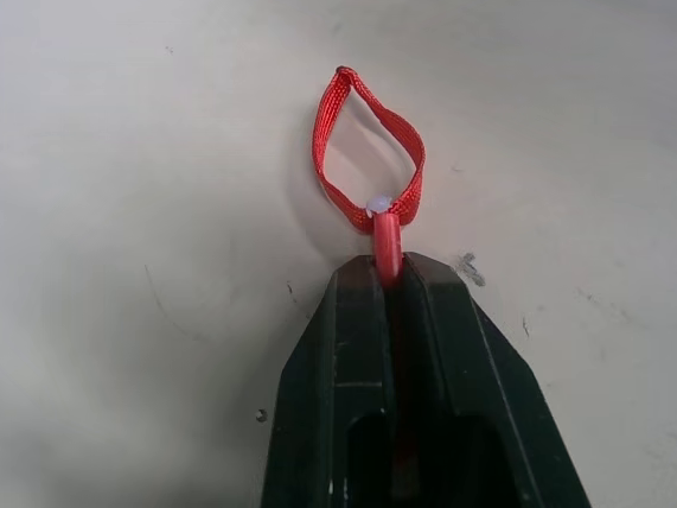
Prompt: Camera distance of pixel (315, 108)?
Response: 0.129 meters.

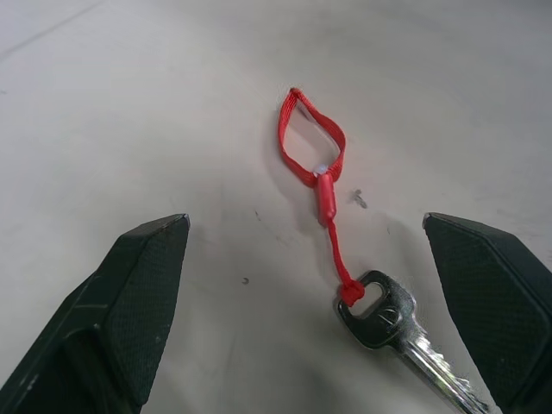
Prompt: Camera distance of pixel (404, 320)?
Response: 0.102 meters.

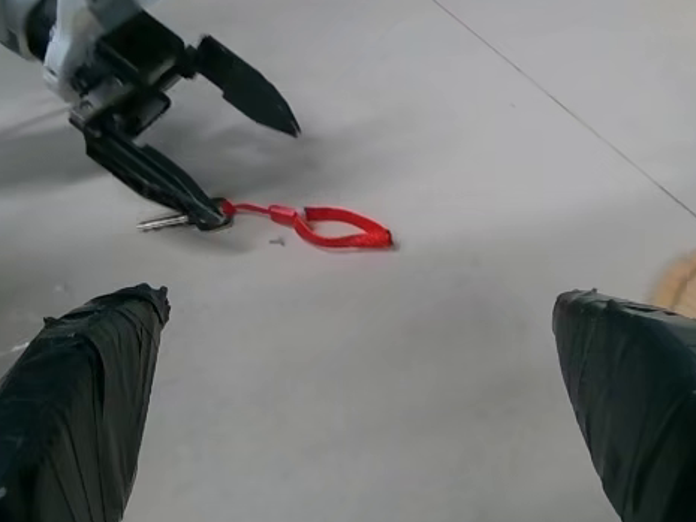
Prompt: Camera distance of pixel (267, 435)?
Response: 0.234 meters.

